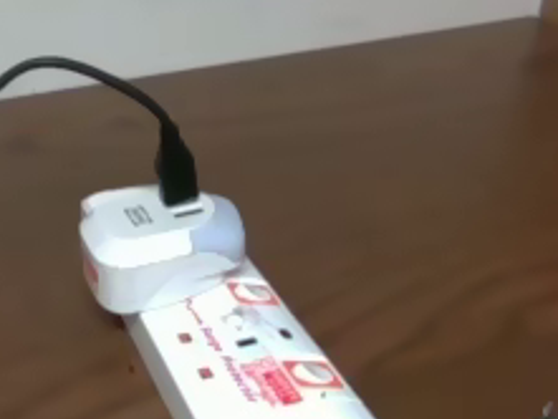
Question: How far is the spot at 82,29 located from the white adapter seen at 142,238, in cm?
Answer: Roughly 30.2 cm in a straight line.

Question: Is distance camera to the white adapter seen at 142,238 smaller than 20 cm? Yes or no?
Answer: No.

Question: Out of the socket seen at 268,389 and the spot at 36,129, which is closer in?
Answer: Closer: the socket seen at 268,389

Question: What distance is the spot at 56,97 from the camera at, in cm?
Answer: About 59.9 cm from the camera.

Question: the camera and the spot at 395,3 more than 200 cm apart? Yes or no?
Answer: No.

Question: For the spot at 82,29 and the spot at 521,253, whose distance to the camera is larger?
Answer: The spot at 82,29 lies farther out.

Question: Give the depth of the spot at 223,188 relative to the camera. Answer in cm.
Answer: Approximately 49.3 cm.

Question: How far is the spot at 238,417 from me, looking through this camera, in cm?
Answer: Approximately 29.7 cm.

